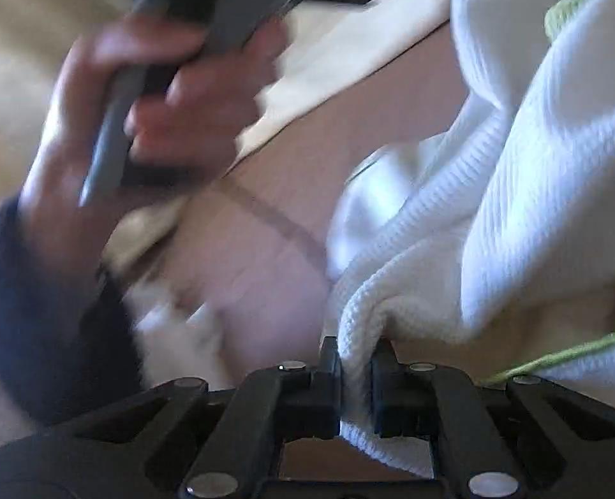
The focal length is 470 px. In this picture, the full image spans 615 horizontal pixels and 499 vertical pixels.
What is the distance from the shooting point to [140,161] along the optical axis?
0.621 feet

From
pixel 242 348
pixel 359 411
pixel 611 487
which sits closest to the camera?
pixel 611 487

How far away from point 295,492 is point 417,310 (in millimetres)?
76

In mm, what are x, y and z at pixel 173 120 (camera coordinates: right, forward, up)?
(-56, 186, 53)

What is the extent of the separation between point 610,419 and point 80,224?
0.225 meters

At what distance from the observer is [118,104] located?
183 millimetres

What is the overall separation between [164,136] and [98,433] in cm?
13.9

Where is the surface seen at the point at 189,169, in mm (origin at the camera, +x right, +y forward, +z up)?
(-53, 204, 35)

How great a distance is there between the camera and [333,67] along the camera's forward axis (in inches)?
17.57

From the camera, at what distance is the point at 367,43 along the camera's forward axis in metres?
0.423

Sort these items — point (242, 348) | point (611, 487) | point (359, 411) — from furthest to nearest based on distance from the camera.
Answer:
point (242, 348) > point (359, 411) > point (611, 487)

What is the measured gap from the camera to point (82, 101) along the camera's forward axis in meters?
0.182

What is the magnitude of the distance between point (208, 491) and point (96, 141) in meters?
0.178

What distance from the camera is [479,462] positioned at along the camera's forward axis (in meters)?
0.061

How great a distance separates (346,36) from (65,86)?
0.323m

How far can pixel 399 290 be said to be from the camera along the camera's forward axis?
127 mm

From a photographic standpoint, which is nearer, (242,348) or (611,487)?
(611,487)

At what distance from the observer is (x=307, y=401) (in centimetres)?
9.7

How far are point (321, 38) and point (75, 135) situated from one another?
0.336 meters

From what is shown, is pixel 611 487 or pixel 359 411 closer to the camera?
pixel 611 487

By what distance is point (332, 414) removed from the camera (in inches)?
3.79

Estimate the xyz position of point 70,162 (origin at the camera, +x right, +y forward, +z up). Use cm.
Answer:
(-10.9, 19.7, 3.9)
